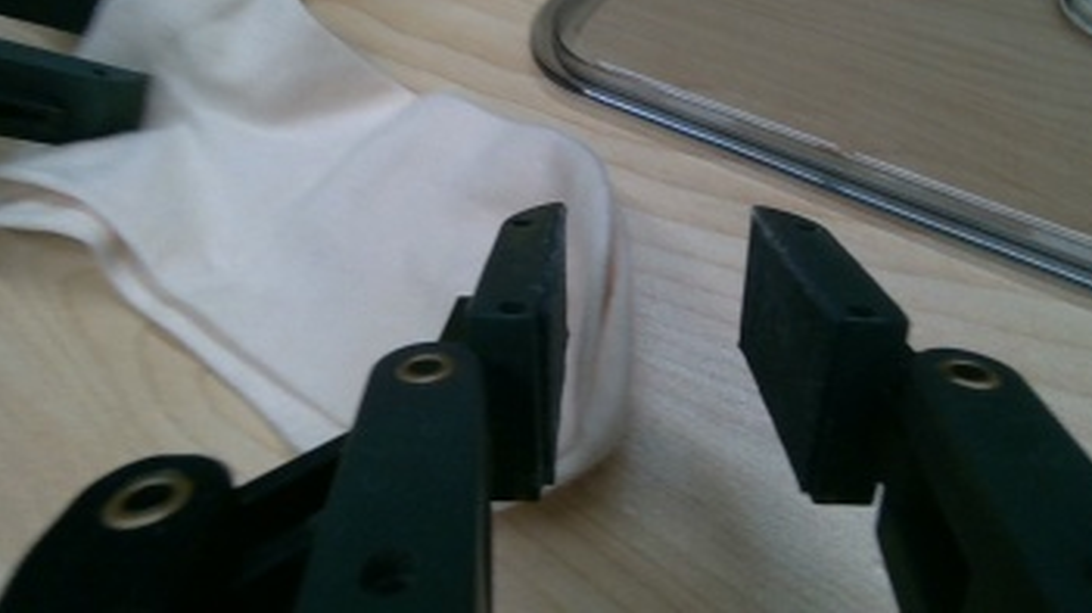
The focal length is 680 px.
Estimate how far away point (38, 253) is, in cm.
16.9
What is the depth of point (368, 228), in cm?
16.1
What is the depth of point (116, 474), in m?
0.058
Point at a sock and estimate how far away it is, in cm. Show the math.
Position in the image: (334, 210)
Endpoints: (244, 394), (445, 95)
Span in pixels = √((445 − 244)² + (394 − 95)²) = 360 px
True span ≈ 8.6 cm
Depth = focal length × true span / span in pixels = 680 × 8.6 / 360 = 16.2 cm
